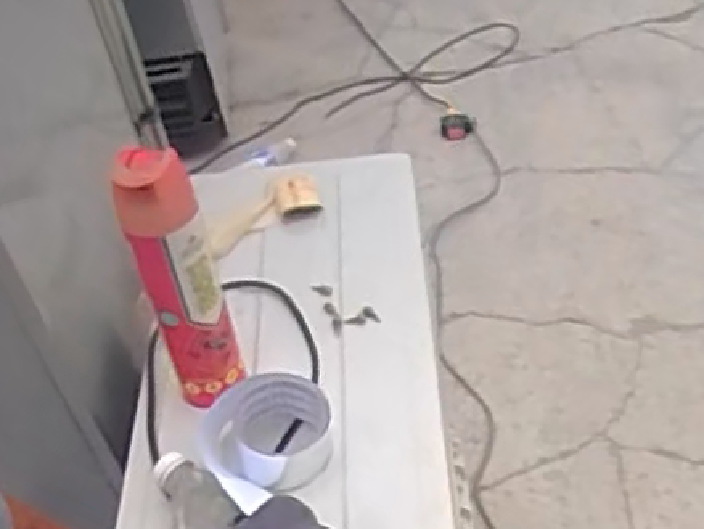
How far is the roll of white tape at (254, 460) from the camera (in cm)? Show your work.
Edges: (205, 467), (330, 402)
True size ≈ 13.2 cm
Size in the image = √((330 − 205)² + (467 − 402)²) = 141 px
Focal length ≈ 960 px
Depth = focal length × true size ÷ size in the image = 960 × 13.2 ÷ 141 = 89.9 cm
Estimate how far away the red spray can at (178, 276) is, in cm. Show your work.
Edges: (132, 146), (213, 402)
True size ≈ 24.5 cm
Size in the image = √((213 − 132)² + (402 − 146)²) = 269 px
Depth = focal length × true size ÷ size in the image = 960 × 24.5 ÷ 269 = 87.4 cm
